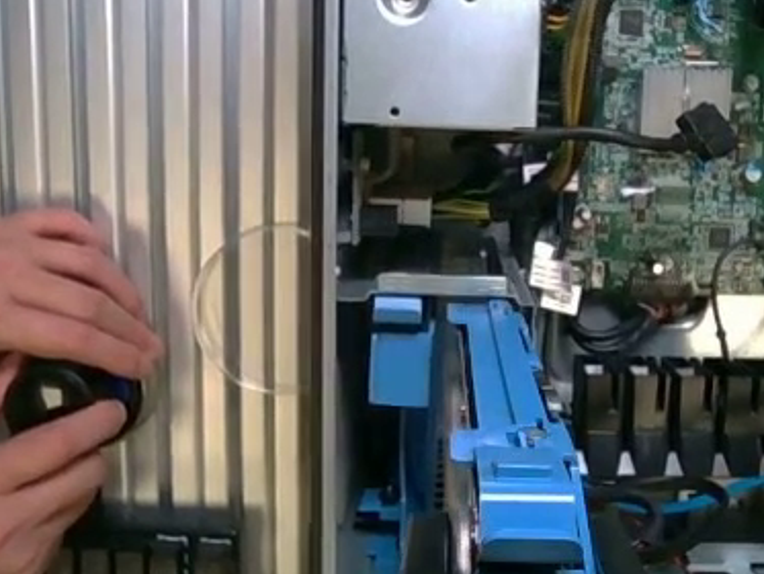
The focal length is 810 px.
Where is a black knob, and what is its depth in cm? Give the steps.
Position in the image: (50, 390)
Endpoints: (7, 395), (142, 403)
Apparent span = √((142 - 7)² + (403 - 395)²) = 135 px
True span ≈ 6.5 cm
Distance from the camera = focal length × true span / apparent span = 810 × 6.5 / 135 = 39.0 cm
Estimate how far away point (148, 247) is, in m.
0.44
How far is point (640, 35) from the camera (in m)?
0.40
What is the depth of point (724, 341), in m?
0.42
